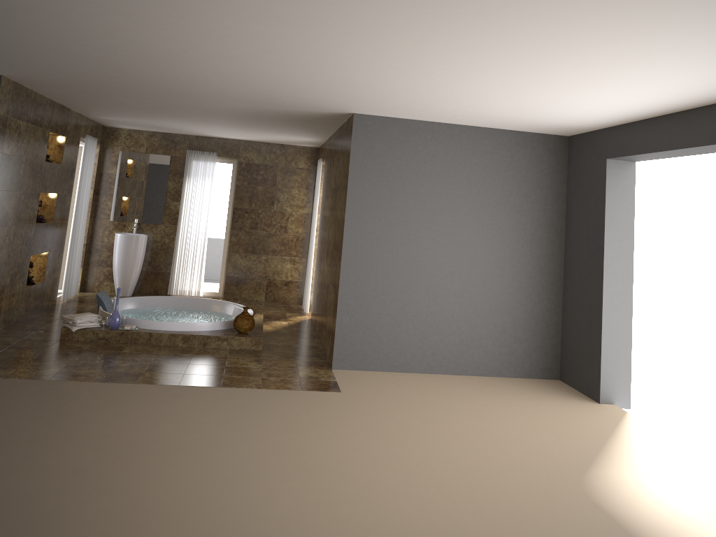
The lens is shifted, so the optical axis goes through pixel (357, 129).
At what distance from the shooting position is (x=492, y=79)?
4.20 m

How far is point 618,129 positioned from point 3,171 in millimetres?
5877

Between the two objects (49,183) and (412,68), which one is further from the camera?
(49,183)

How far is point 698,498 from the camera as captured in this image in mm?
3581

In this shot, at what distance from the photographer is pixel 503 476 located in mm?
3667

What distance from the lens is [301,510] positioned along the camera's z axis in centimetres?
305

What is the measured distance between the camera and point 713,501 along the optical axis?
356 centimetres

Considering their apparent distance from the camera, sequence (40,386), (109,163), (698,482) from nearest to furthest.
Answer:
(698,482), (40,386), (109,163)

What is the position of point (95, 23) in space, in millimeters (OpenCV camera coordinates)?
(-1582, -639, 3640)

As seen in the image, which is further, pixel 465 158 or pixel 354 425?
pixel 465 158

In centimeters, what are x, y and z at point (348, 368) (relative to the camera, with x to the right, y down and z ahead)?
(-9, 230, 582)

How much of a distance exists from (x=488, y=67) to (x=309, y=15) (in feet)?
4.40

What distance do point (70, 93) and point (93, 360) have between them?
8.97 ft

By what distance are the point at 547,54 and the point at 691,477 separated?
2908mm

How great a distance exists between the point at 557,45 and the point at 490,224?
3.26 metres

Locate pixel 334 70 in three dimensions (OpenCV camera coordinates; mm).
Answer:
(-169, -422, 4355)

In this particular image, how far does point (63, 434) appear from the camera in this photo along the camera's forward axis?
3739mm

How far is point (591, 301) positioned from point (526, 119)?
1.83m

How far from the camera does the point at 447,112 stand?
5.67 m

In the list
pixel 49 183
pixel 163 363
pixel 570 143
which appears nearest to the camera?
pixel 163 363

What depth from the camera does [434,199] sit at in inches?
242

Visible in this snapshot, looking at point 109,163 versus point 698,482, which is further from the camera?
point 109,163

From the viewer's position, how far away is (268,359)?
5.98 m
